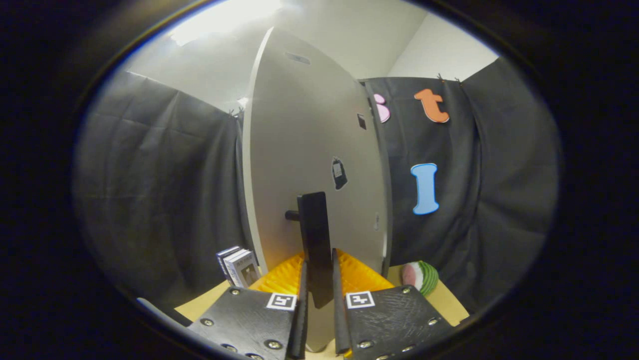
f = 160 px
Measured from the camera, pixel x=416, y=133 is 79.5 cm away.
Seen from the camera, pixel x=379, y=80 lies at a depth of 83.6 cm.
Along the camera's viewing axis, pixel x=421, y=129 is 77.6 cm out.
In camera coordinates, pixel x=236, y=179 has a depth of 105.6 cm.
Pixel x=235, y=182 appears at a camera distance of 104.2 cm.
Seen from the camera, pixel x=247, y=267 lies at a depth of 60.8 cm.
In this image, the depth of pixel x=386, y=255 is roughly 39.6 cm.
